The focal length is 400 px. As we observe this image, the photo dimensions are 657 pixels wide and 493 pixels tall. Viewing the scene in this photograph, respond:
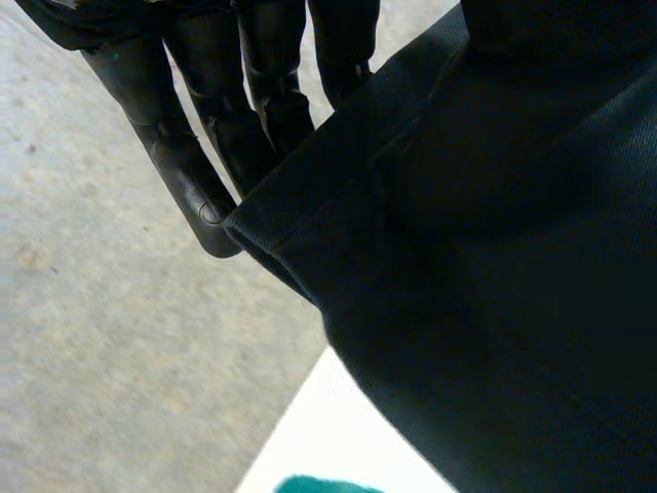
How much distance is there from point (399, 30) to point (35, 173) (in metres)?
0.60

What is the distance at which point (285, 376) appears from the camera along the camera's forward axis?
0.60m

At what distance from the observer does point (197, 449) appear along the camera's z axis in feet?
1.85

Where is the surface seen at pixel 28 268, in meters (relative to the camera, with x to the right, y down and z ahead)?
(-0.387, 0.024, 0.513)

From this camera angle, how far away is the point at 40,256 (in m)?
0.52

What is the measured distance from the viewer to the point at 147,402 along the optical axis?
0.55m

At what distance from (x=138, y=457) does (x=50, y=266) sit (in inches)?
11.05

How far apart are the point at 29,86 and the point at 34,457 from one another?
47.7 centimetres

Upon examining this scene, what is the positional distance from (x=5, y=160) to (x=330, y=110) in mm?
449

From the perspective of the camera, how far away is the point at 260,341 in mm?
596

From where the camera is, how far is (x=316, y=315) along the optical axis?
624mm

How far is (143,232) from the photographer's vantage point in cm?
55.6

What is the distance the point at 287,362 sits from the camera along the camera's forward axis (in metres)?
0.61

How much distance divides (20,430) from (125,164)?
1.199 feet

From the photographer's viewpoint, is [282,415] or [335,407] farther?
[282,415]

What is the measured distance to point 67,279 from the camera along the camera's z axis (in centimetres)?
52.6

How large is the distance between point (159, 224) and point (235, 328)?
0.598 ft

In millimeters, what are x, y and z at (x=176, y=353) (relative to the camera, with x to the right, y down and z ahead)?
(-215, 145, 561)

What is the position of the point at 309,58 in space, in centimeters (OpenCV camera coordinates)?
(-3.2, -30.5, 63.8)
